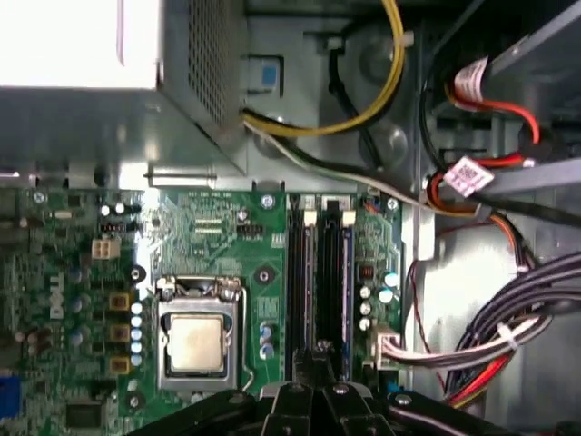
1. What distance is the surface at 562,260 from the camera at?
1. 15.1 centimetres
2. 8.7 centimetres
1. 15.1 centimetres
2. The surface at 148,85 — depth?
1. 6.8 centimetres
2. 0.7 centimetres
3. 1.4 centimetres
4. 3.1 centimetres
1. 6.8 centimetres
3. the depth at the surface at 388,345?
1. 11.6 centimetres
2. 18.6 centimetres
2. 18.6 centimetres
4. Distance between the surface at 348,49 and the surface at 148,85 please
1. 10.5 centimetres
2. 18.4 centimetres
2. 18.4 centimetres
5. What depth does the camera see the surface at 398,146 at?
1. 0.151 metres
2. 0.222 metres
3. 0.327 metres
2. 0.222 metres
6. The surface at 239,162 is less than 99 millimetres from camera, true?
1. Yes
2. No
2. No
